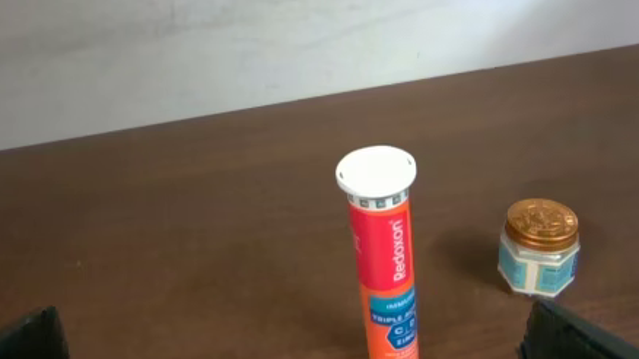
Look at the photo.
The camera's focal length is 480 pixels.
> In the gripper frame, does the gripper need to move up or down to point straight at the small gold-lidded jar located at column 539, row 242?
Down
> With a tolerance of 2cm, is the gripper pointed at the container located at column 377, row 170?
Nope
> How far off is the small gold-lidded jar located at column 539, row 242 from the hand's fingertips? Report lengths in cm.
Roughly 22.5cm
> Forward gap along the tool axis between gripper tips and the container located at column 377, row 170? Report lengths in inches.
Roughly 4.2in
